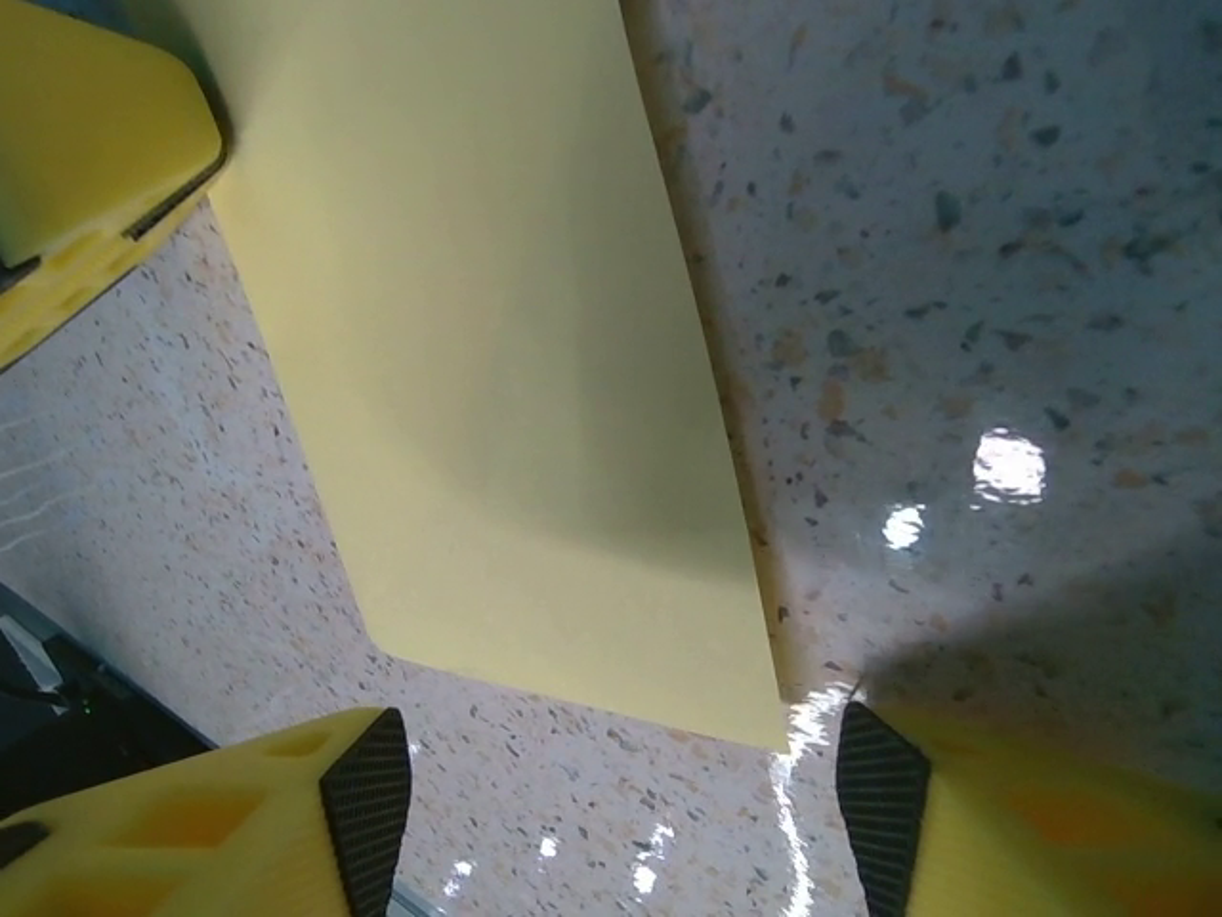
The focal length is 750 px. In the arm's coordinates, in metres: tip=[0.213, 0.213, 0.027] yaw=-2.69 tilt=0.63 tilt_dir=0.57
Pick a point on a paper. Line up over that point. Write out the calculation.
Paper: pixel (443, 209)
Spot straight below the gripper: (708, 646)
Gap right in the image: about -0.042 m
Gap up in the image: about 0.057 m
Image right, in the arm's axes = (cos(yaw), sin(yaw)) = (cos(-2.69), sin(-2.69)) = (-0.900, -0.436)
Image up, in the arm's axes = (-sin(yaw), cos(yaw)) = (0.436, -0.900)
Move = gap right * image right + gap up * image up = -0.042 * (-0.900, -0.436) + 0.057 * (0.436, -0.900) = (0.063, -0.033) m
New position = tip + move = (0.213, 0.213) + (0.063, -0.033) = (0.276, 0.180) m
Distance to move = sqrt(0.063^2 + (-0.033)^2) = 0.071 m
Lined up to begin with (within 0.02 m)? 0.071 >= 0.02, so no
